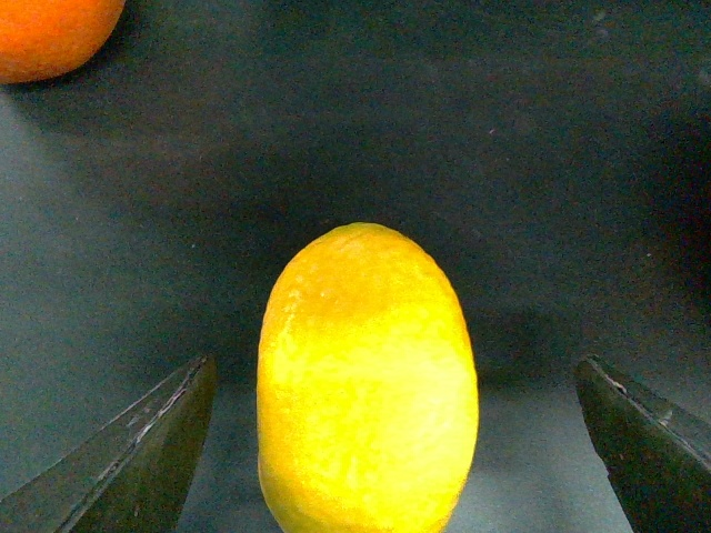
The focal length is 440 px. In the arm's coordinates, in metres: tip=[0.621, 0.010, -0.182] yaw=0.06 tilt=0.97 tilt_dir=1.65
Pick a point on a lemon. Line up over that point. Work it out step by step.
Lemon: at (367, 383)
Going straight down, the gripper lands at: (390, 370)
Error right in the image ≈ -0.005 m
Error up in the image ≈ -0.006 m
Image right, in the arm's axes = (cos(yaw), sin(yaw)) = (cos(0.06), sin(0.06)) = (0.998, 0.060)
Image up, in the arm's axes = (-sin(yaw), cos(yaw)) = (-0.060, 0.998)
Move = error right × image right + error up × image up = -0.005 × (0.998, 0.060) + (-0.006) × (-0.060, 0.998) = (-0.005, -0.006) m
Target = tip + move = (0.621, 0.010) + (-0.005, -0.006) = (0.616, 0.004) m
Distance to move = √((-0.005)² + (-0.006)²) = 0.008 m
Already lined up (within 0.02 m)? 0.008 < 0.02, so yes
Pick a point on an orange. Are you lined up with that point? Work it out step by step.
Orange: at (50, 33)
Going straight down, the gripper lands at: (390, 370)
Error right in the image ≈ -0.113 m
Error up in the image ≈ 0.111 m
Image right, in the arm's axes = (cos(yaw), sin(yaw)) = (cos(0.06), sin(0.06)) = (0.998, 0.060)
Image up, in the arm's axes = (-sin(yaw), cos(yaw)) = (-0.060, 0.998)
Move = error right × image right + error up × image up = -0.113 × (0.998, 0.060) + 0.111 × (-0.060, 0.998) = (-0.119, 0.104) m
Target = tip + move = (0.621, 0.010) + (-0.119, 0.104) = (0.502, 0.114) m
Distance to move = √((-0.119)² + 0.104²) = 0.158 m
Lined up (within 0.02 m)? 0.158 ≥ 0.02, so no
